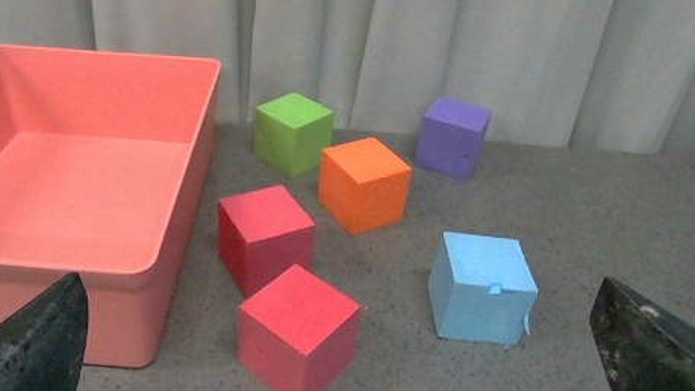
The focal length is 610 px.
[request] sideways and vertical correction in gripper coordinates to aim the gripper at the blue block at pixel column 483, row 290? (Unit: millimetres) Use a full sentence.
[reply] To line the gripper up with the blue block at pixel column 483, row 290 in its own frame, it should move 136 mm right and 213 mm down.
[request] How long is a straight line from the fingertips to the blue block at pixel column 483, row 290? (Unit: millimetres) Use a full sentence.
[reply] The distance from the fingertips to the blue block at pixel column 483, row 290 is 360 mm.
